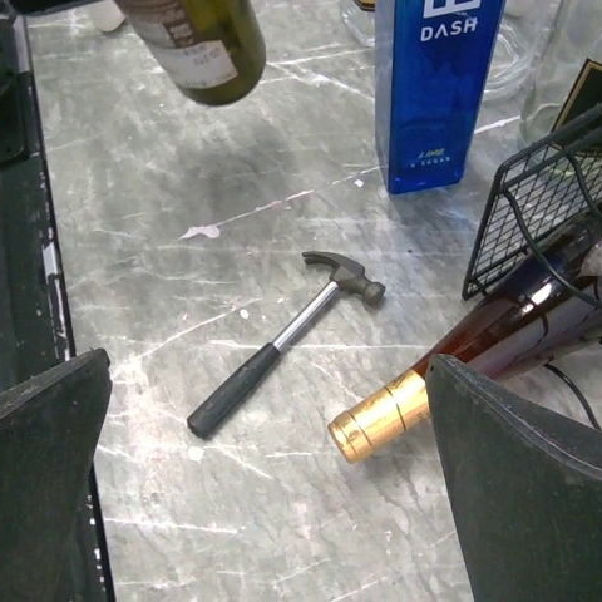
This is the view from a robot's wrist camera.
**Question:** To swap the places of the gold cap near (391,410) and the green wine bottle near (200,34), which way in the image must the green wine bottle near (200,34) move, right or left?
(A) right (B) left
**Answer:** A

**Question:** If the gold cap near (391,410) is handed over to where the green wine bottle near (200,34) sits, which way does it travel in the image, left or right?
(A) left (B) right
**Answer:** A

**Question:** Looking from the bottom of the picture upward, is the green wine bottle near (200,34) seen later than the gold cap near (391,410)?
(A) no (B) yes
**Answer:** B

